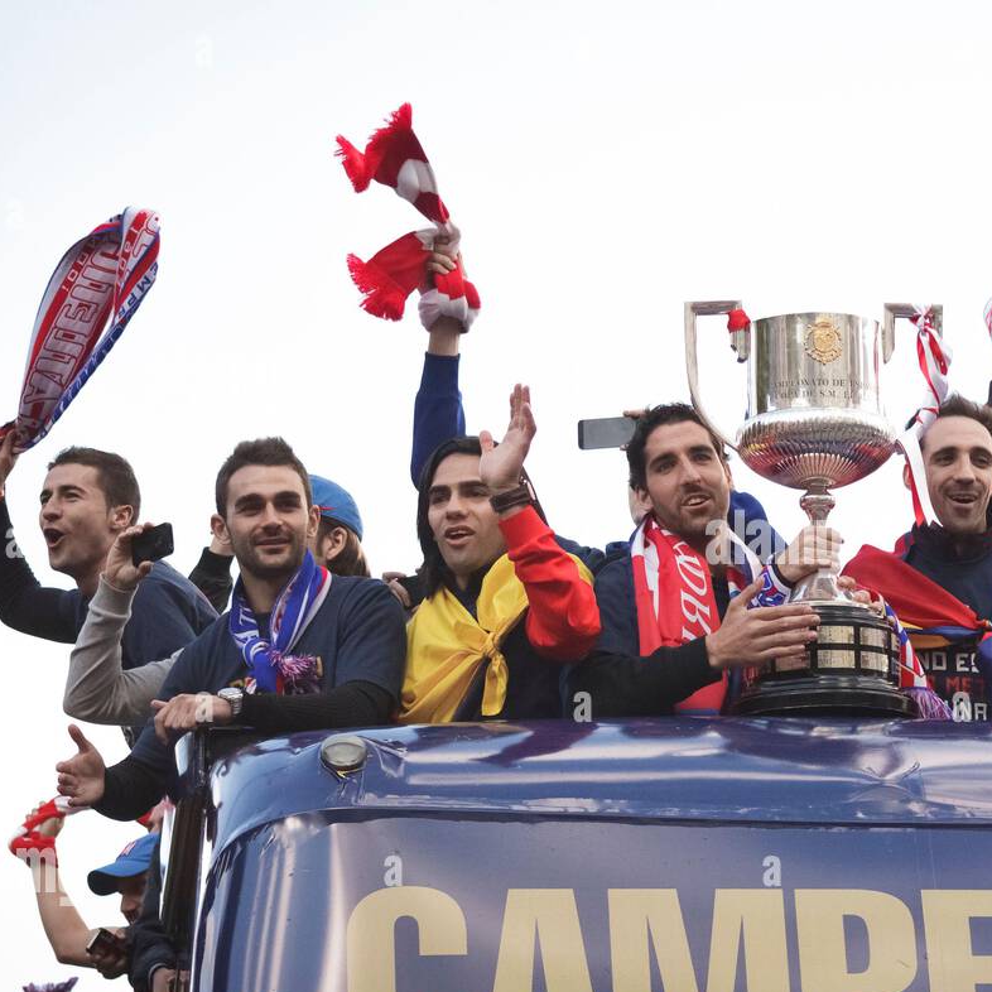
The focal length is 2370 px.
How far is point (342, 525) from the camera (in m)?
7.316
